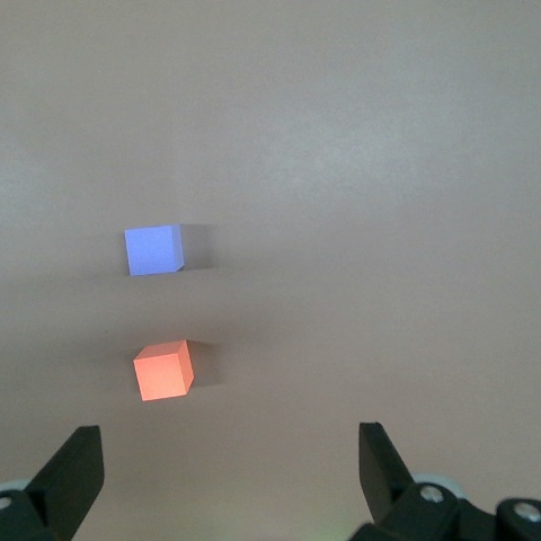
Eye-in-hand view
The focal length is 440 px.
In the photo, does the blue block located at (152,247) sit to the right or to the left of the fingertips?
left
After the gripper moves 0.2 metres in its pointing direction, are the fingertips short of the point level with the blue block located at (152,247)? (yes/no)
yes
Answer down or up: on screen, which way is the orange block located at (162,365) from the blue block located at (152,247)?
down
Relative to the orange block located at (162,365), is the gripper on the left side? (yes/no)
no
